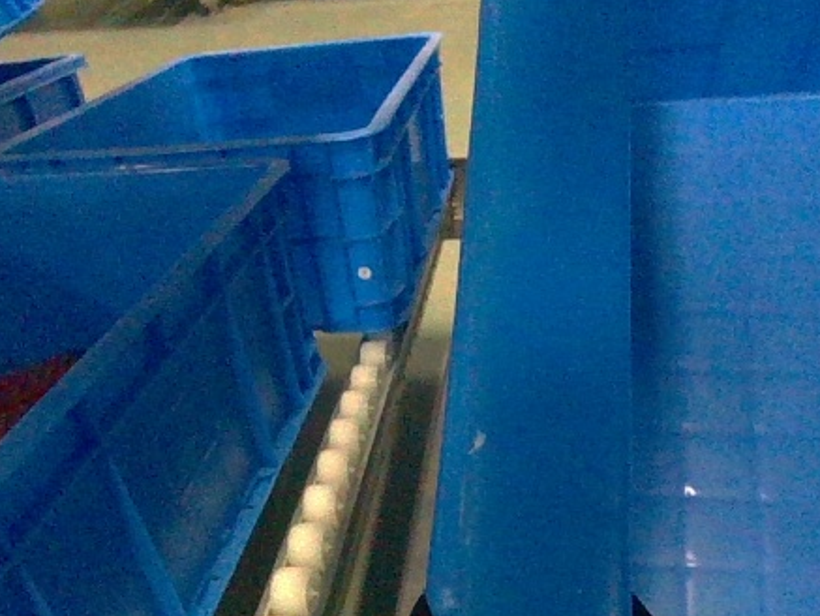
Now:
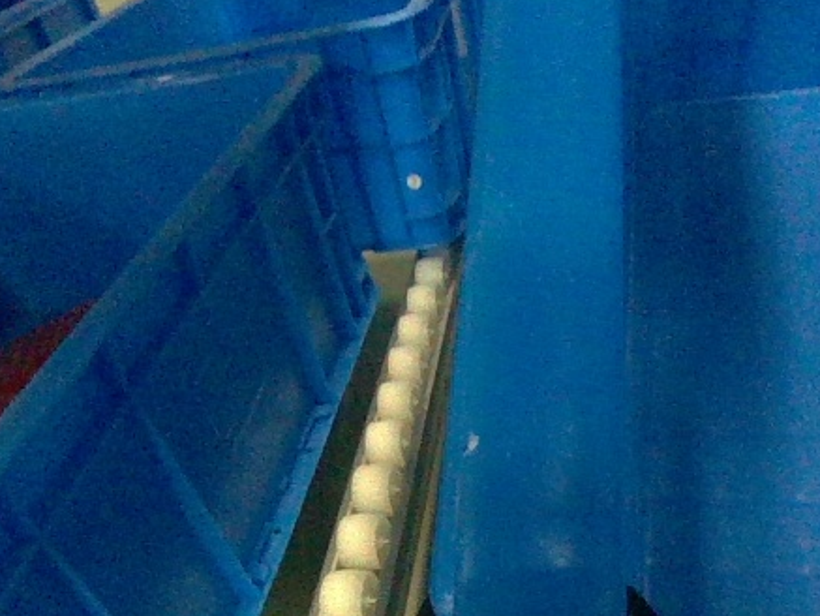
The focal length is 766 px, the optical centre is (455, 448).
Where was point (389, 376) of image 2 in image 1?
[329, 445]
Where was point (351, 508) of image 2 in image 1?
[286, 561]
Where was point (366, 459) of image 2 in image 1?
[303, 518]
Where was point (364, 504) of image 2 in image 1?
[298, 558]
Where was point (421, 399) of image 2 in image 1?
[357, 467]
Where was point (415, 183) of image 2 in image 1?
[365, 274]
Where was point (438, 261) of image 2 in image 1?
[381, 344]
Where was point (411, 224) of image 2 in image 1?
[360, 310]
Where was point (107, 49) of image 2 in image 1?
[92, 134]
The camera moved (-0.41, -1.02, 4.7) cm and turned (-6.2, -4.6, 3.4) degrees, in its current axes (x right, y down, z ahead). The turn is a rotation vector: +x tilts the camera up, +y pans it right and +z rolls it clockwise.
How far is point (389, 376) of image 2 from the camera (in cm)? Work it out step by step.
In image 1: (329, 445)
Lens distortion: small
Without the rotation = (329, 445) rotated by (6.2, 4.6, -3.4) degrees = (389, 368)
Parallax in y = 368 - 376 = -8 px, too small to triangulate
Depth: about 49.2 cm
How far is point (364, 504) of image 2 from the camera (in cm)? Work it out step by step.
In image 1: (298, 558)
Lens distortion: small
Without the rotation = (298, 558) rotated by (6.2, 4.6, -3.4) degrees = (367, 481)
Parallax in y = 481 - 504 = -23 px
Pixels from centre = 481 - 448 = 33 px
Depth = (focal length * move down - pixels from centre * move ahead) / parallax = (766 * (-1.02) - 33 * 4.7) / (-23) = (-781.32 - 155.1) / (-23) = -936.42 / (-23) = 40.7 cm
